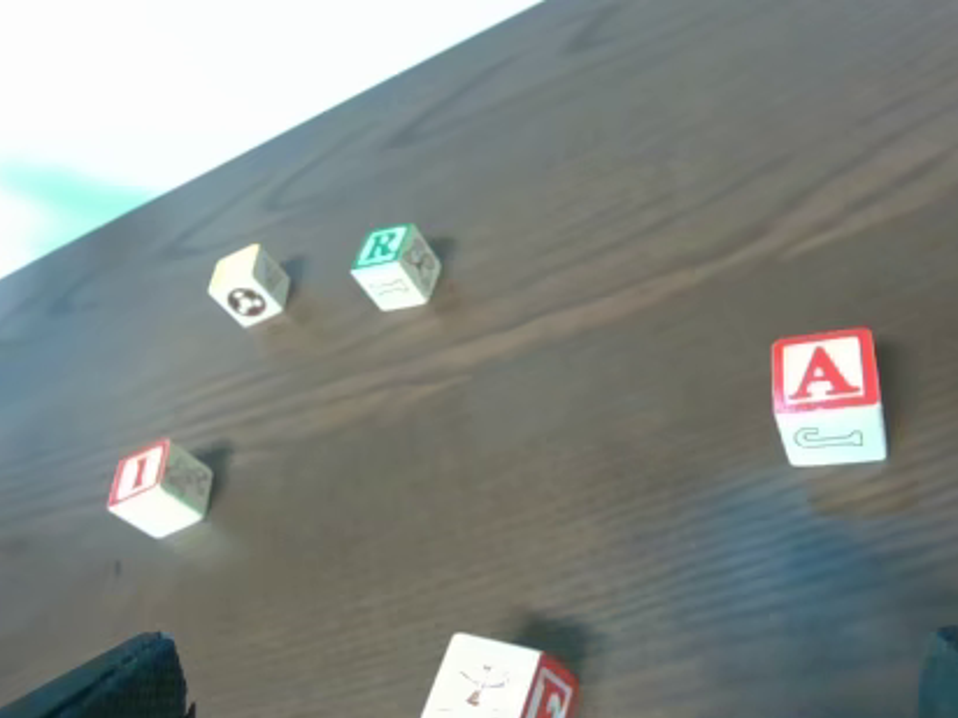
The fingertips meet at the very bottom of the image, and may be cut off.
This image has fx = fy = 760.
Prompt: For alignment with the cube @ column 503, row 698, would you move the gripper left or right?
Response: left

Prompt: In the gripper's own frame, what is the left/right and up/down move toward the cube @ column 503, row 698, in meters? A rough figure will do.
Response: left by 0.01, then down by 0.09

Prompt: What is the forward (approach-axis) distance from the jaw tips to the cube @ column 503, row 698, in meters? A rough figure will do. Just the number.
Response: 0.08

